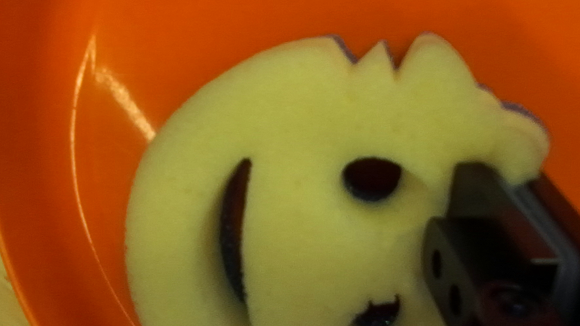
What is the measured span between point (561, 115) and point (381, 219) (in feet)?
0.20

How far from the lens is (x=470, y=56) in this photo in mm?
190

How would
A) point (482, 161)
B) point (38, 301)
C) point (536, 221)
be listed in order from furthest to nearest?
point (38, 301) > point (482, 161) > point (536, 221)

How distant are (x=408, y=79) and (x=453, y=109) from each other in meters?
0.01

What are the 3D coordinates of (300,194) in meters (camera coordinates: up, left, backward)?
(-0.008, -0.002, -0.165)

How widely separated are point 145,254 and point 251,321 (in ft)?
0.10

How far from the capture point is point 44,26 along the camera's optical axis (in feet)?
0.62

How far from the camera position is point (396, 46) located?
19.1 centimetres

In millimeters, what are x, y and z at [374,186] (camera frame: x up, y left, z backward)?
(-6, -20, -170)

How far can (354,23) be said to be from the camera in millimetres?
191

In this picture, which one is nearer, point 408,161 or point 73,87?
point 408,161

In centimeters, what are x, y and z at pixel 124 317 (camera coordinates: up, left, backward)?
(-4.8, 5.2, -21.2)

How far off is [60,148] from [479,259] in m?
0.12

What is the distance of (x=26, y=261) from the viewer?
19.3 centimetres

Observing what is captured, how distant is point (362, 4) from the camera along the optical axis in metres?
0.19

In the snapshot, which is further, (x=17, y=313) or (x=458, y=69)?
(x=17, y=313)

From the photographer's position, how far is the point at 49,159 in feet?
0.66

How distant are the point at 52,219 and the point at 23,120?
31 mm

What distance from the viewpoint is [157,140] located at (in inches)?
6.82

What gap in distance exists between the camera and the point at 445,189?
159mm

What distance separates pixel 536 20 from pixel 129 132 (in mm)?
112

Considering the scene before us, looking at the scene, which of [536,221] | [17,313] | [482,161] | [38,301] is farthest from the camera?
[17,313]

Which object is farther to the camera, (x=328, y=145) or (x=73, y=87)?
(x=73, y=87)
